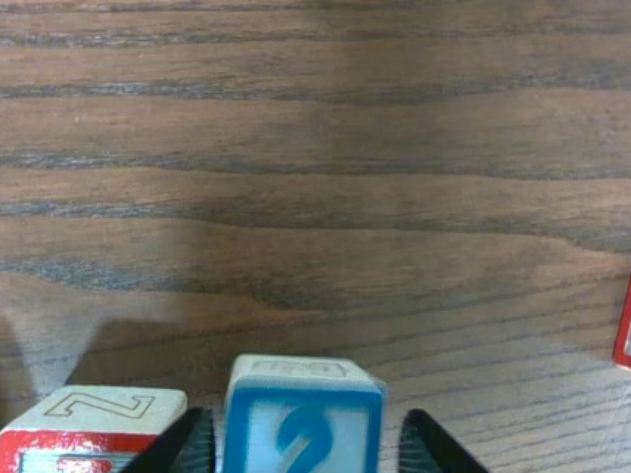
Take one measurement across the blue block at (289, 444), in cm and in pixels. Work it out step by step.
Physical size: about 2.9 cm
Endpoints: (225, 441), (378, 449)
Size in pixels = sqrt((378 - 225)^2 + (449 - 441)^2) = 153 px
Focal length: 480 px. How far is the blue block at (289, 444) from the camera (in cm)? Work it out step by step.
Depth = focal length * physical size / size in pixels = 480 * 2.9 / 153 = 9.1 cm
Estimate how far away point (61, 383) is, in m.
0.11
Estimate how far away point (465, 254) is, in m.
0.13
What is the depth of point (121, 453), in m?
0.09
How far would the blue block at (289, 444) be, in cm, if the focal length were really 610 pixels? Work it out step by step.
Depth = focal length * physical size / size in pixels = 610 * 2.9 / 153 = 11.6 cm
